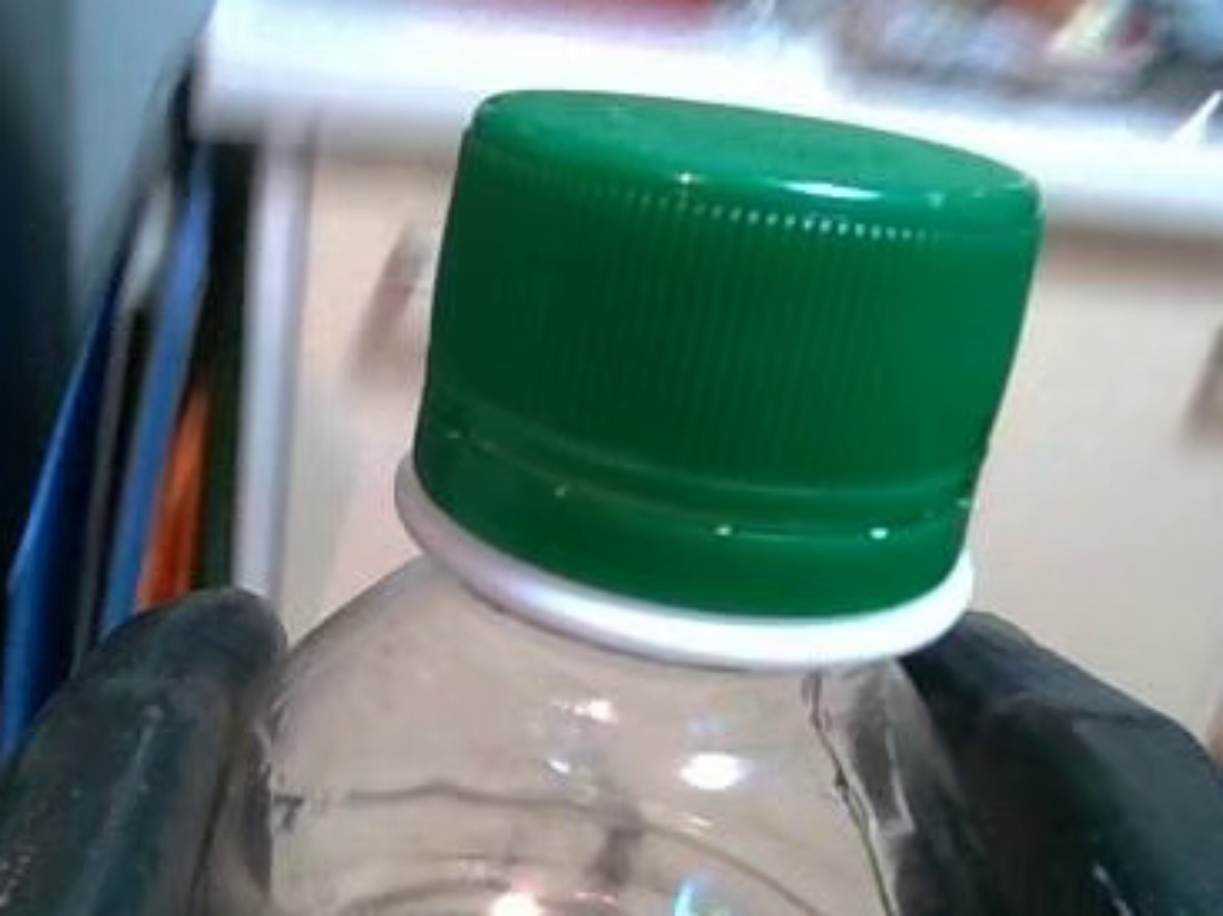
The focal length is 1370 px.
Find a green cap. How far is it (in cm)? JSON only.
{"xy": [720, 335], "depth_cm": 6.0}
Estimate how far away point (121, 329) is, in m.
0.528
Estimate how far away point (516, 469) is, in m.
0.067
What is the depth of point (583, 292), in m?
0.062
